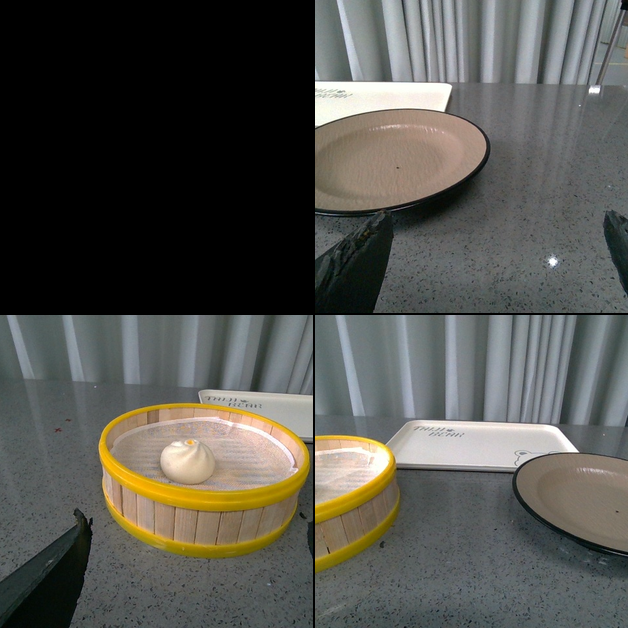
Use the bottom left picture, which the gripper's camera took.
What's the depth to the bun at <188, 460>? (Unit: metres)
The bun at <188, 460> sits about 0.257 m away.
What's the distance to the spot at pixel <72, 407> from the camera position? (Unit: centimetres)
It's roughly 56.0 cm from the lens.
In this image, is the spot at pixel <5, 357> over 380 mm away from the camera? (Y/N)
Y.
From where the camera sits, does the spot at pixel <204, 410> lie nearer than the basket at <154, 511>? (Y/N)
N.
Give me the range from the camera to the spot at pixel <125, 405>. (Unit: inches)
About 23.1 in.
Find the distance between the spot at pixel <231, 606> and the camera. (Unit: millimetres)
About 180 mm.
